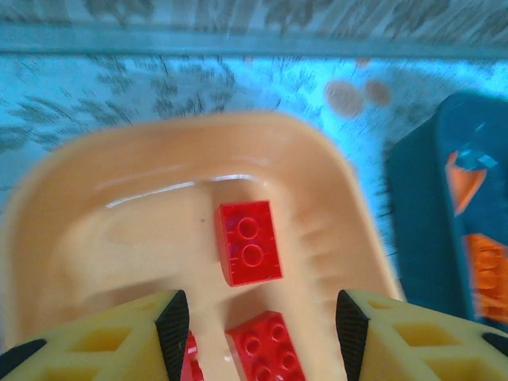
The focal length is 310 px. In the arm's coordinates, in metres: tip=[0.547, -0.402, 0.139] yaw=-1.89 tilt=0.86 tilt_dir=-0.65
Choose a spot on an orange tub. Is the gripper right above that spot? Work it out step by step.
Orange tub: at (337, 171)
Where the gripper would land: (202, 303)
Offset right in the image ≈ 0.061 m
Offset up in the image ≈ 0.068 m
Image right, in the arm's axes = (cos(yaw), sin(yaw)) = (cos(-1.89), sin(-1.89)) = (-0.314, -0.949)
Image up, in the arm's axes = (-sin(yaw), cos(yaw)) = (0.949, -0.314)
Move = offset right × image right + offset up × image up = 0.061 × (-0.314, -0.949) + 0.068 × (0.949, -0.314) = (0.045, -0.079) m
New position = tip + move = (0.547, -0.402) + (0.045, -0.079) = (0.592, -0.481) m
Distance to move = √(0.045² + (-0.079)²) = 0.091 m
Lined up (within 0.02 m)? 0.091 ≥ 0.02, so no
